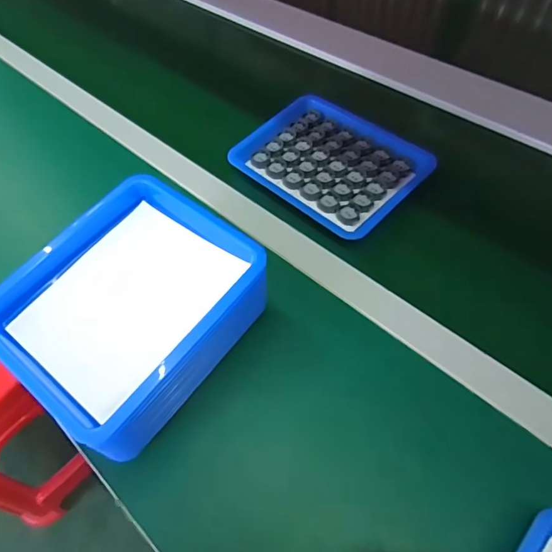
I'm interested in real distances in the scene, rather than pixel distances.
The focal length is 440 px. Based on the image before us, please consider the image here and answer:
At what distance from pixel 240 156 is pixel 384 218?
20.8 cm

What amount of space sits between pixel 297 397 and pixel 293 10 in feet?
3.895

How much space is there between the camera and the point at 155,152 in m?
0.613

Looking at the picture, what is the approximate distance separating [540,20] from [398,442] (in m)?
0.865

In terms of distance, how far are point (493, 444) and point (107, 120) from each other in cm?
62.9

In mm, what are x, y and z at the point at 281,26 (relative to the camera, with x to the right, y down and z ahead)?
(6, -725, 1295)

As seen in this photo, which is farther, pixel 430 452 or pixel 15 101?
pixel 15 101

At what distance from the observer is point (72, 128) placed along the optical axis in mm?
1173

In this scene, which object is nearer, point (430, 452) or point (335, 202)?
point (430, 452)

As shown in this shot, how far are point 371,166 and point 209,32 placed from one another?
3.331 feet

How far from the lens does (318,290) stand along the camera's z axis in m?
0.490

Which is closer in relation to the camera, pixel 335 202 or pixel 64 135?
pixel 335 202

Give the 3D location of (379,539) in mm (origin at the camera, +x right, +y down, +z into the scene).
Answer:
(83, 218, 380)

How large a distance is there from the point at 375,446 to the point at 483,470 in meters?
0.089

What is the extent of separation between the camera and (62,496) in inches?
38.21

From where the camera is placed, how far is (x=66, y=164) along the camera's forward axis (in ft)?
3.951

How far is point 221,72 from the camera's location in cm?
135.1

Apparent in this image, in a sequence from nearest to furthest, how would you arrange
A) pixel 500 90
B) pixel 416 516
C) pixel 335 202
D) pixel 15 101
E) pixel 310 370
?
pixel 416 516, pixel 310 370, pixel 335 202, pixel 500 90, pixel 15 101

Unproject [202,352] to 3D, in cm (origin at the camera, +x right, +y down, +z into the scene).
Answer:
(-6.6, 6.6, 37.7)

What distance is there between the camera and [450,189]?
3.426 feet

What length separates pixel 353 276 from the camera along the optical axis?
508 millimetres

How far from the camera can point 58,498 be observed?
3.163 feet

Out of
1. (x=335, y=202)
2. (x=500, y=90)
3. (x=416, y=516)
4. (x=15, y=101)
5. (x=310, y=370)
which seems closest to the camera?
(x=416, y=516)
